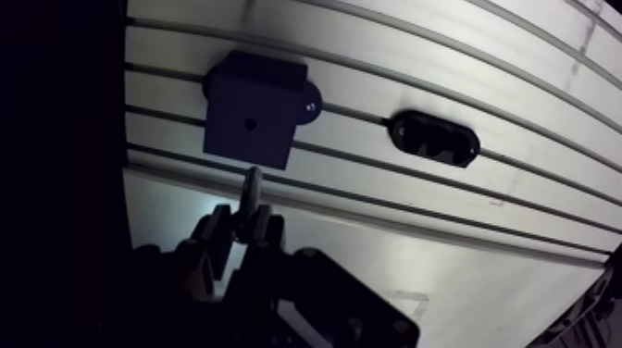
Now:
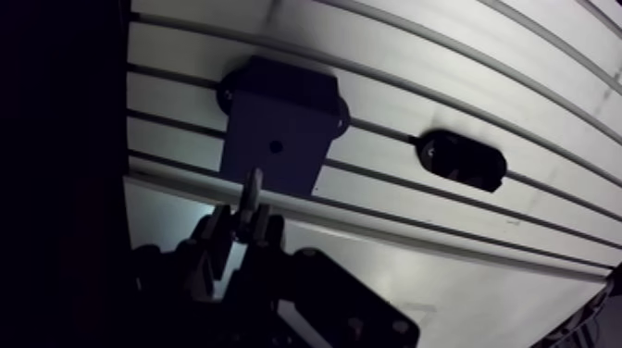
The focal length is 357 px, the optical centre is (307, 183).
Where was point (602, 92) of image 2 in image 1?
[569, 66]
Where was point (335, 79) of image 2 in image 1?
[306, 66]
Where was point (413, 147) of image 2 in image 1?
[385, 129]
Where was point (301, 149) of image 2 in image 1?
[273, 126]
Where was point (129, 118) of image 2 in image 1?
[127, 114]
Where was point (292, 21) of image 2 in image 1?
[265, 18]
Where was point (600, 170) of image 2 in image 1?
[582, 148]
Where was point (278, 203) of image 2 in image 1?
[264, 189]
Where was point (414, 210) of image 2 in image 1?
[395, 193]
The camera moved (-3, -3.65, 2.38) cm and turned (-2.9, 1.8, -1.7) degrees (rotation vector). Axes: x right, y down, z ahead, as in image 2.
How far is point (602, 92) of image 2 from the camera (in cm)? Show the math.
In image 1: (569, 66)
Lens distortion: too large to triangulate
Depth ~ 26.8 cm
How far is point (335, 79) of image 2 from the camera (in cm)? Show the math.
In image 1: (306, 66)
Lens distortion: small
With the camera's turn undone = (306, 66) rotated by (2.9, -1.8, 1.7) degrees = (298, 45)
Shift in x = 298 - 335 = -37 px
Pixels from centre = 298 - 307 = -9 px
Depth = (focal length * move right - pixels from centre * move ahead) / shift = (357 * (-3) - (-9) * 2.38) / (-37) = (-1071 - (-21.42)) / (-37) = -1049.58 / (-37) = 28.4 cm
